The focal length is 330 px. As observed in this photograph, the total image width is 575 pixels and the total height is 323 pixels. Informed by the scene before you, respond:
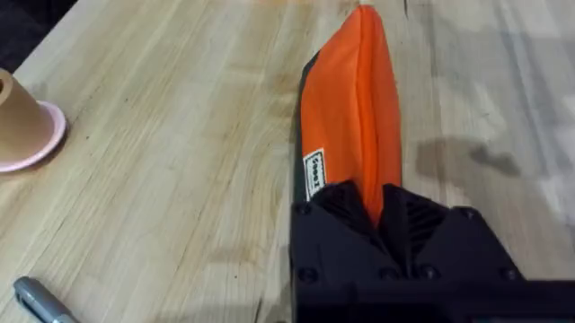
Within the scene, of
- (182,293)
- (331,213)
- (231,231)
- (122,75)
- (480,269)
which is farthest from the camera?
(122,75)

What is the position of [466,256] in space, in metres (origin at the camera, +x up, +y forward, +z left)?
(-0.038, 0.135, -0.075)

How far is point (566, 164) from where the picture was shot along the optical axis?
29.4 cm

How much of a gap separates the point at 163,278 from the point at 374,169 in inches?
6.75

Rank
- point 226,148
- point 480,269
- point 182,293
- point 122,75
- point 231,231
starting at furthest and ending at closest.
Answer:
point 122,75
point 226,148
point 231,231
point 182,293
point 480,269

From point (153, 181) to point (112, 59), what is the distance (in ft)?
0.573

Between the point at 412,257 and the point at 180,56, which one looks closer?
the point at 412,257

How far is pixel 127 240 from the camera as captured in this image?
25.6cm

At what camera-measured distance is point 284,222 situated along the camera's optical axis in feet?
0.866

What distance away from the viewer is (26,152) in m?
0.283

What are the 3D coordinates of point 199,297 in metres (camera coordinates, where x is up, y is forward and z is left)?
(-0.095, 0.234, 0.061)

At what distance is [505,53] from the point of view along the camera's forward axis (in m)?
0.371

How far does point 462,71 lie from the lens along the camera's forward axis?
356mm

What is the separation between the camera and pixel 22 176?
287 millimetres

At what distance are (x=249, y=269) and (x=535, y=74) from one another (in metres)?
0.364

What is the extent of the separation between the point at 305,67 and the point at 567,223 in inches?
10.46

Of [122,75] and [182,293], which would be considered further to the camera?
[122,75]

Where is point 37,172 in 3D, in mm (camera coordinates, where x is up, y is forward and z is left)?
(-7, 289, 219)

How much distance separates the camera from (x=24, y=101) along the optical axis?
270mm

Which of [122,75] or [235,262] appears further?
[122,75]

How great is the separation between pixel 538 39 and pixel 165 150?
0.438 meters

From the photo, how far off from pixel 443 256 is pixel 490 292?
3.0 centimetres

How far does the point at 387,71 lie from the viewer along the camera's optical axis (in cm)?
21.9
